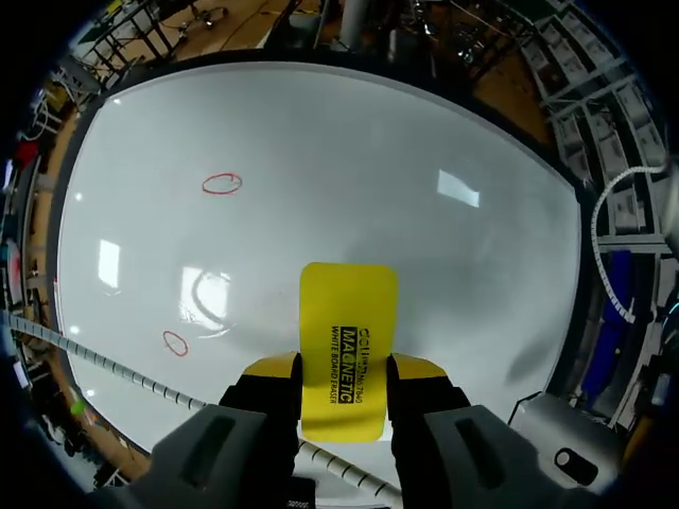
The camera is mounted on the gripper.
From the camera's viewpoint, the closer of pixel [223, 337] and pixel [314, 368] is pixel [314, 368].
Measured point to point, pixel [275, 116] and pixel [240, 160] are 5cm apart.
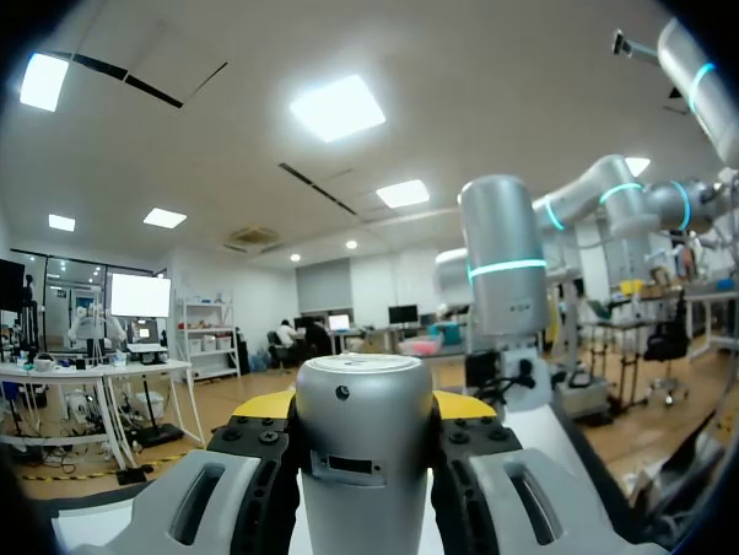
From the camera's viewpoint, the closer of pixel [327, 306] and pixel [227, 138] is pixel [227, 138].
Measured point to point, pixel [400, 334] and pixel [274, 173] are 367cm apart.
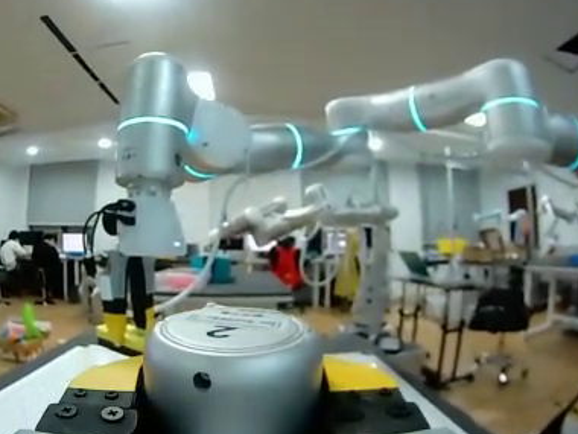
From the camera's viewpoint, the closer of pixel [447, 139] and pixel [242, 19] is pixel [242, 19].
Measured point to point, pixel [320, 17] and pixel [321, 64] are 72cm apart.
